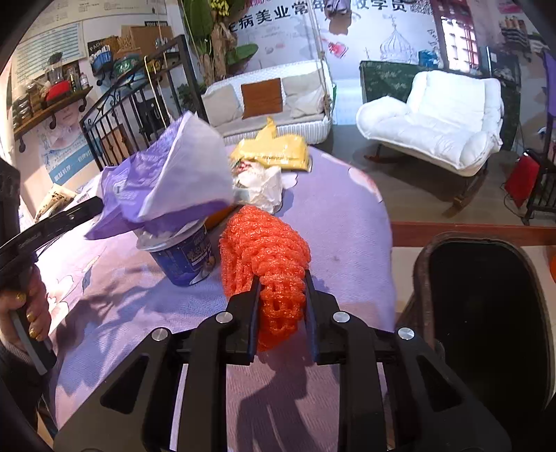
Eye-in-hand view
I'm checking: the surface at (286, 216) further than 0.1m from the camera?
yep
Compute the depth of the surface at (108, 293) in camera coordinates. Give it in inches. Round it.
approximately 8in
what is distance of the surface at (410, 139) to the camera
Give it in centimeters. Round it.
approximately 85cm
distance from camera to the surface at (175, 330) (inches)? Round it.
approximately 6in
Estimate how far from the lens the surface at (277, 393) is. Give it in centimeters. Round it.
approximately 10cm
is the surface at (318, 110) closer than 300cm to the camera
yep
